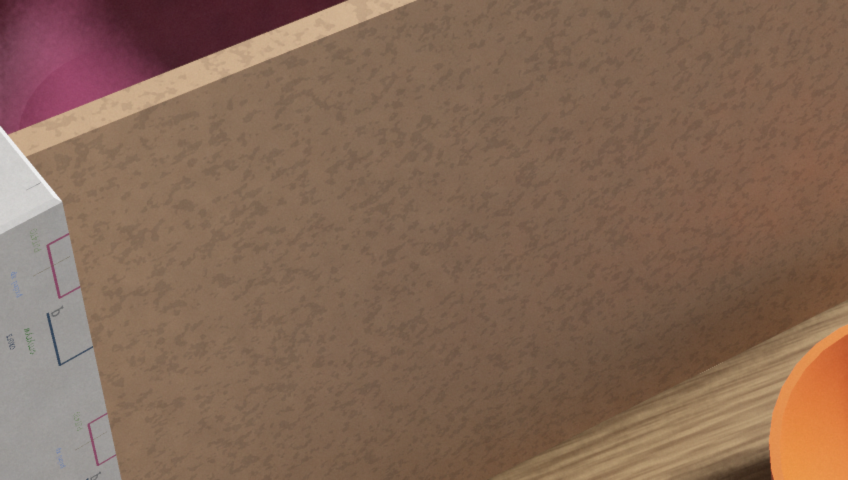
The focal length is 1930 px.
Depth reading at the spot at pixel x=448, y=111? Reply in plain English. 454 mm, roughly.
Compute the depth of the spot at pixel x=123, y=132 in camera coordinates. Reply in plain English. Looks like 400 mm.
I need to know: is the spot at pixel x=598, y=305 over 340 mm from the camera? Yep.
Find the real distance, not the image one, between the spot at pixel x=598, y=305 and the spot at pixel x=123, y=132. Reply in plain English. It comes to 199 mm.
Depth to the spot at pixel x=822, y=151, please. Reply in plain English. 563 mm from the camera.
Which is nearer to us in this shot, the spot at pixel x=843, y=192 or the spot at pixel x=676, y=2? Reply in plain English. Looks like the spot at pixel x=676, y=2.
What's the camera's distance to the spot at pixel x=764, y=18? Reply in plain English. It's roughly 497 mm from the lens.
